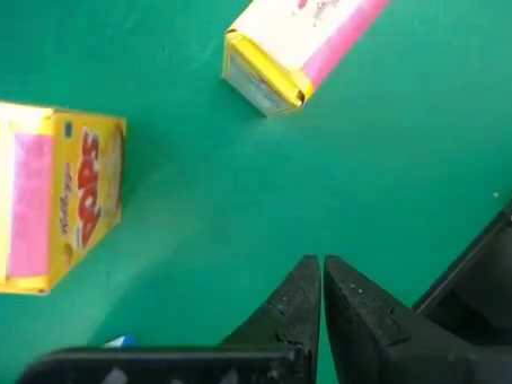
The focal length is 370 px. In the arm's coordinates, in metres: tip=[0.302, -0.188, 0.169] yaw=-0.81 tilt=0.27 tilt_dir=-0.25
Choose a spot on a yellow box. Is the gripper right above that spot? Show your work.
Yellow box: pixel (21, 193)
Where the gripper would land: (250, 187)
Error right in the picture ≈ -0.098 m
Error up in the picture ≈ 0.019 m
Picture right, in the arm's axes = (cos(yaw), sin(yaw)) = (cos(-0.81), sin(-0.81)) = (0.689, -0.724)
Picture up, in the arm's axes = (-sin(yaw), cos(yaw)) = (0.724, 0.689)
Move = error right · picture right + error up · picture up = -0.098 · (0.689, -0.724) + 0.019 · (0.724, 0.689) = (-0.054, 0.084) m
Target = tip + move = (0.302, -0.188) + (-0.054, 0.084) = (0.248, -0.104) m
Distance to move = √((-0.054)² + 0.084²) = 0.100 m
Lined up (within 0.02 m)? 0.100 ≥ 0.02, so no
